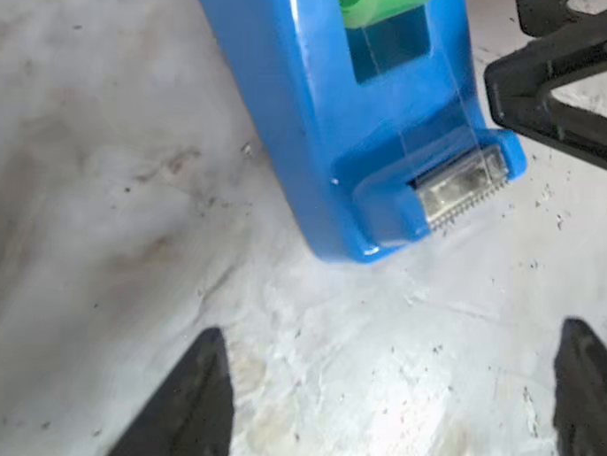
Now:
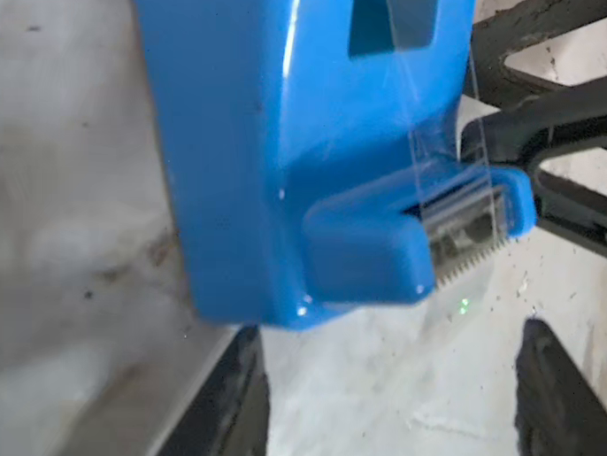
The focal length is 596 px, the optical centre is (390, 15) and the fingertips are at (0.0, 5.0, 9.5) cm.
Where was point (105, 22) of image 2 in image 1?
[124, 16]
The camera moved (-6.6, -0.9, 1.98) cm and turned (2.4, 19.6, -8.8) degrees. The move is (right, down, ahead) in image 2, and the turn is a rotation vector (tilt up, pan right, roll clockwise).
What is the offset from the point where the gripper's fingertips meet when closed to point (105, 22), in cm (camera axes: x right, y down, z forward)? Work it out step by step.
Match in image 1: (124, 16)
Lens distortion: small
Corrected for the turn = (124, 16) rotated by (-2.4, -19.6, 8.8) degrees = (-175, -25)
Disparity in x = -175 − 105 = -280 px
Pixels from centre = -175 − 390 = -565 px
Depth = (focal length × move right − pixels from centre × move ahead) / disparity = (596 × (-6.6) − (-565) × 1.98) / (-280) = (-3933.6 − (-1118.7)) / (-280) = -2814.9 / (-280) = 10.1 cm
Right of the camera = (x − centre x) × depth / focal length = (105 − 390) × 10.1 / 596 = -4.8 cm
Down from the camera = (y − centre y) × depth / focal length = (22 − 15) × 10.1 / 596 = 0.1 cm
Offset = (right, down, depth) − fingertips = (-4.8, 0.1, 10.1) − (0.0, 5.0, 9.5) = (-4.8, -4.9, 0.6) cm
Between the fingers? no
